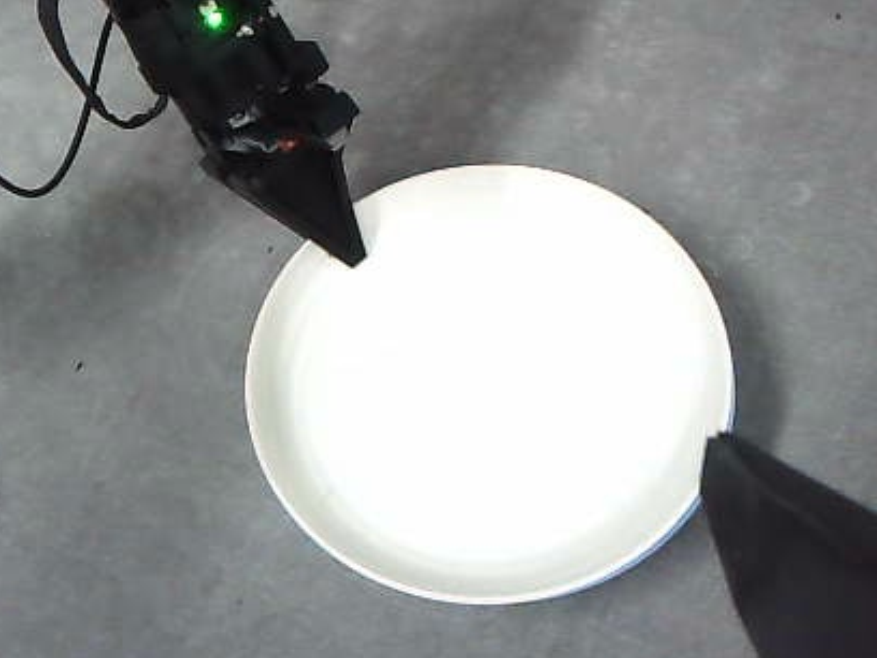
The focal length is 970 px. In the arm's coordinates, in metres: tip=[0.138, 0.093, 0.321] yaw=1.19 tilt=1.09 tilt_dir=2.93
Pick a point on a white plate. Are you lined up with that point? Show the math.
White plate: pixel (491, 379)
Where the gripper would land, going straight down: below the image
Offset right in the image ~ -0.018 m
Offset up in the image ~ 0.183 m
Image right, in the arm's axes = (cos(yaw), sin(yaw)) = (cos(1.19), sin(1.19)) = (0.372, 0.928)
Image up, in the arm's axes = (-sin(yaw), cos(yaw)) = (-0.928, 0.372)
Move = offset right * image right + offset up * image up = -0.018 * (0.372, 0.928) + 0.183 * (-0.928, 0.372) = (-0.177, 0.051) m
Goal = tip + move = (0.138, 0.093) + (-0.177, 0.051) = (-0.039, 0.144) m
Length of the move = sqrt((-0.177)**2 + 0.051**2) = 0.184 m
Lined up (within 0.02 m)? 0.184 >= 0.02, so no
